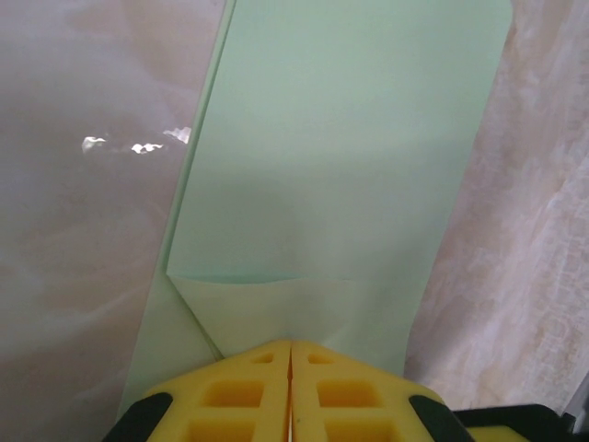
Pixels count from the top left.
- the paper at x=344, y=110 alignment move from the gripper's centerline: right: 1 cm; up: 6 cm
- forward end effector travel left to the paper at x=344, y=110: 2 cm
